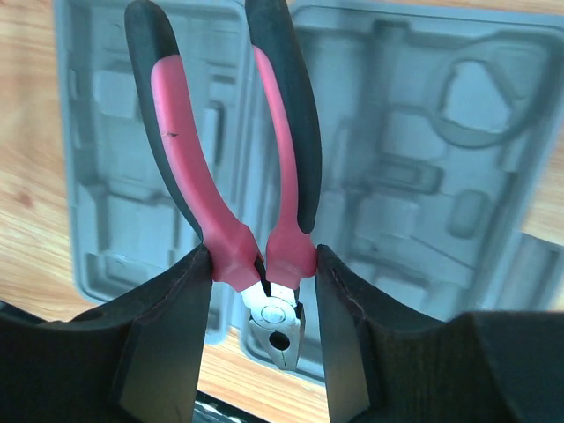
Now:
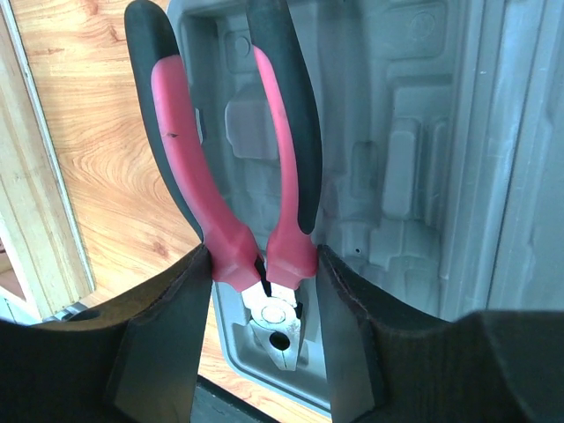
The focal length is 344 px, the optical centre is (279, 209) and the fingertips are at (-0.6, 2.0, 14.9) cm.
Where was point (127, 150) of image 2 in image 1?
[0, 103]
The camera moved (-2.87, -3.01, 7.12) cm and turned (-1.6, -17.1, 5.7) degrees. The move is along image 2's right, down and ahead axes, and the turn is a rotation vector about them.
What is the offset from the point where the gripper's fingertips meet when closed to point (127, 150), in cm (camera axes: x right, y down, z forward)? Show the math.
Same point in image 1: (0, 103)
Lens distortion: small
With the camera's turn undone = (0, 103) rotated by (1.6, 17.1, -5.7) degrees = (132, 130)
Shift in y = 130 − 150 = -20 px
Pixels from centre = 130 − 209 = -79 px
Depth = (focal length × move down − pixels from centre × move ahead) ÷ shift = (344 × (-3.01) − (-79) × 7.12) ÷ (-20) = (-1035.44 − (-562.48)) ÷ (-20) = -472.96 ÷ (-20) = 23.6 cm
Right of the camera = (x − centre x) × depth ÷ focal length = (127 − 279) × 23.6 ÷ 344 = -10.4 cm
Down from the camera = (y − centre y) × depth ÷ focal length = (150 − 209) × 23.6 ÷ 344 = -4.0 cm
From the fingertips = (right, down, depth) − fingertips = (-10.4, -4.0, 23.6) − (-0.6, 2.0, 14.9) = (-9.8, -6.0, 8.7) cm
Between the fingers? no
